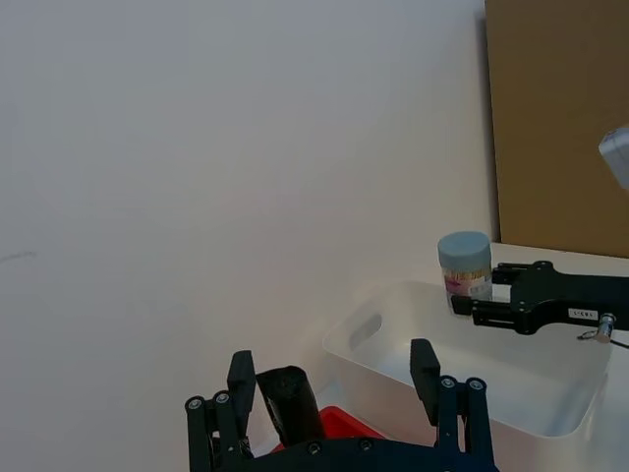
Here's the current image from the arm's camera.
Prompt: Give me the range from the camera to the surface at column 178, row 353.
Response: 43.5 cm

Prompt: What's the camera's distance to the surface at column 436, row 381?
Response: 15.9 cm

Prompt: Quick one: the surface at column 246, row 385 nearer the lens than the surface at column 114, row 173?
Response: Yes

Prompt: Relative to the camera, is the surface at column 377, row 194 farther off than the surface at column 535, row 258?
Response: No

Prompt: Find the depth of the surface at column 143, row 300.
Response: 40.6 cm

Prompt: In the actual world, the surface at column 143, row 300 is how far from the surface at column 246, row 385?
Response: 28.5 cm

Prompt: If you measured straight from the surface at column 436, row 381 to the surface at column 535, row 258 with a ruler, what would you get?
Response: 78.7 cm

